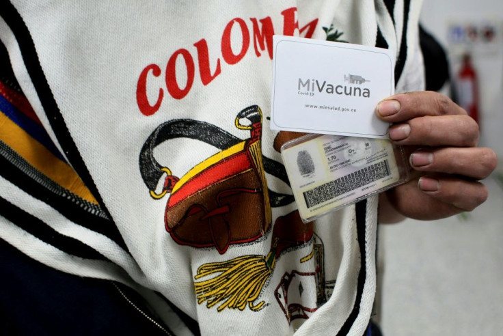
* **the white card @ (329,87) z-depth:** 42.3 centimeters
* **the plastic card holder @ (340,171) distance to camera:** 43.2 centimeters
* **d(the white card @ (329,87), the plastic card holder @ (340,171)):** 6.2 centimeters
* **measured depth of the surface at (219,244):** 44.6 centimeters
